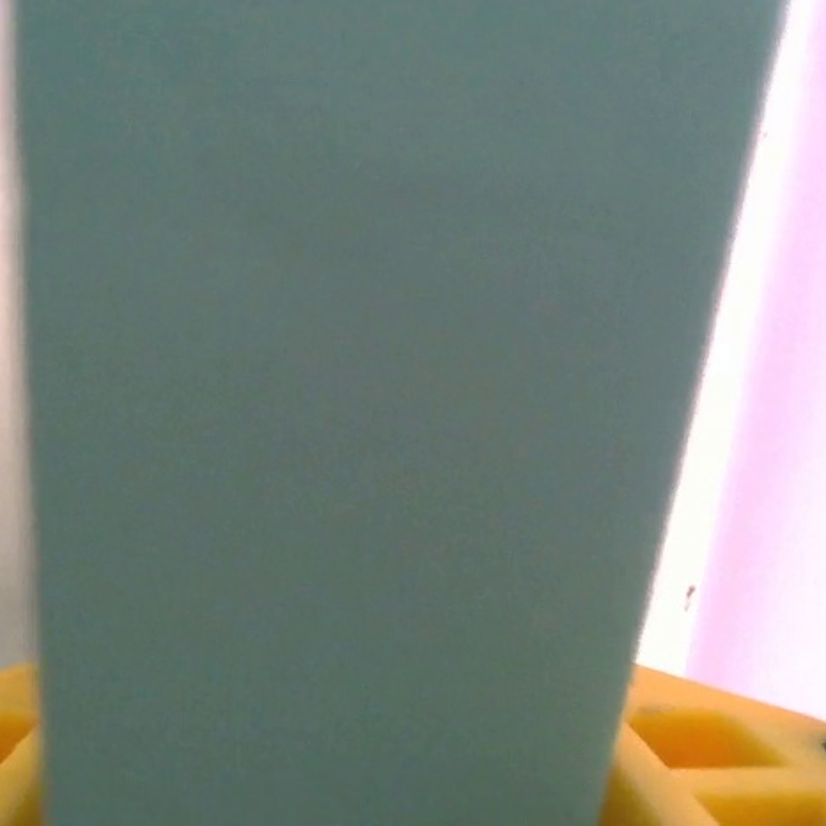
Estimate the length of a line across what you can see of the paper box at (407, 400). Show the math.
Real size ≈ 4.5 cm
Opposite edges: (31, 400), (692, 400)
Size in pixels = 692 − 31 = 661 px
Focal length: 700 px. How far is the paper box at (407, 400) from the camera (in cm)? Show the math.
Distance = focal length × real size / size in pixels = 700 × 4.5 / 661 = 4.8 cm
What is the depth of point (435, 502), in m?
0.049
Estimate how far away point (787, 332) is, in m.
0.410
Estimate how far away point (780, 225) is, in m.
0.393
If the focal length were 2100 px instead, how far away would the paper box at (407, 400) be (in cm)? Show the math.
Distance = focal length × real size / size in pixels = 2100 × 4.5 / 661 = 14.3 cm
